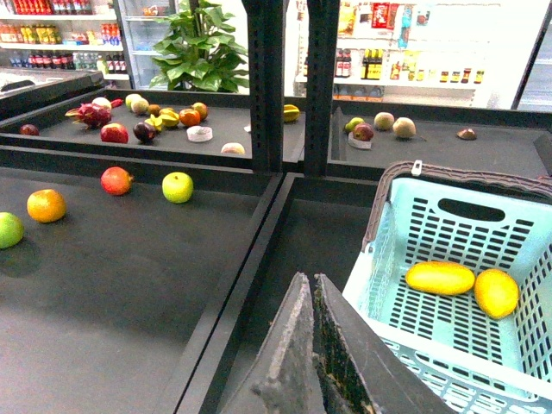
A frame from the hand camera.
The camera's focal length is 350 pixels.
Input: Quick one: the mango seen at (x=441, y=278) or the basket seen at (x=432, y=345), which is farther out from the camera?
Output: mango
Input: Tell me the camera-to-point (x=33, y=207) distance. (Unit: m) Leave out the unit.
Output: 0.83
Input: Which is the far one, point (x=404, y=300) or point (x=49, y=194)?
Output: point (x=49, y=194)
